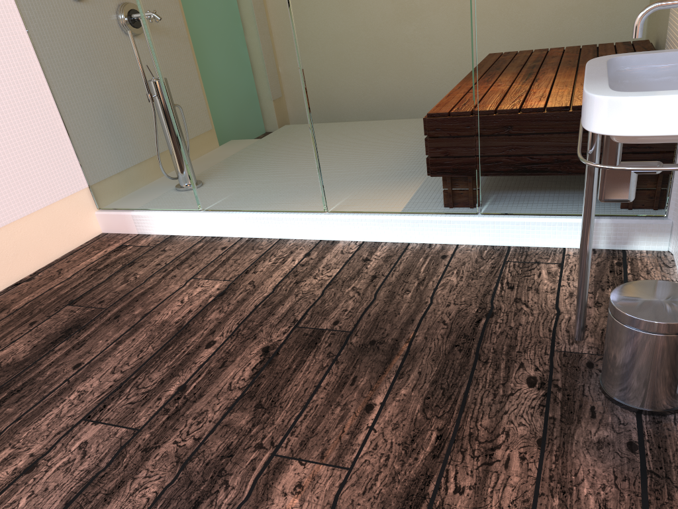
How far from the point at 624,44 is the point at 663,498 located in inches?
56.8

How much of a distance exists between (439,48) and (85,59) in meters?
1.65

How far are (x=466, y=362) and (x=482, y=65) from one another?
43.3 inches

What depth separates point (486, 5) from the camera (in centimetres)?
204

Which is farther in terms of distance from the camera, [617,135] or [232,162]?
[232,162]

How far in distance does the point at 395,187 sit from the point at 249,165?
2.27 feet

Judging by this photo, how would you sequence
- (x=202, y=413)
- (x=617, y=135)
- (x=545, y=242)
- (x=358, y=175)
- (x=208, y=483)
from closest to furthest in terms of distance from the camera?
(x=617, y=135) → (x=208, y=483) → (x=202, y=413) → (x=545, y=242) → (x=358, y=175)

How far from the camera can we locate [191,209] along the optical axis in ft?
9.70

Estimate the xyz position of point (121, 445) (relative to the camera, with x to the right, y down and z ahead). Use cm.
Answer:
(-60, 46, 163)

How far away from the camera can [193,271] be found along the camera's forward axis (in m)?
2.61

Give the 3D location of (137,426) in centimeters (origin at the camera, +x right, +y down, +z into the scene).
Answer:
(-58, 43, 169)

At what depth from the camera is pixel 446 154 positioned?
234cm

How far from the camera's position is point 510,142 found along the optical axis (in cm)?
223

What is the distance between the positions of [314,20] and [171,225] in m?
1.30

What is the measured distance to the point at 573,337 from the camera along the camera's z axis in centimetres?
180

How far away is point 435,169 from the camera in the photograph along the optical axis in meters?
2.39

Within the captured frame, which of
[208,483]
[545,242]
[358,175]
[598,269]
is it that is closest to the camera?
[208,483]

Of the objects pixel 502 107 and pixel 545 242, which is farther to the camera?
pixel 545 242

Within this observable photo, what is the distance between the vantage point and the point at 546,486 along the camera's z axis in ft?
4.33

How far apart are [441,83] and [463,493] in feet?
4.95

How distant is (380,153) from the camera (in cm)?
244

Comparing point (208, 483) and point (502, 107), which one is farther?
point (502, 107)

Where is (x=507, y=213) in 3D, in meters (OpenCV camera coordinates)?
(0.68, -0.26, 2.38)
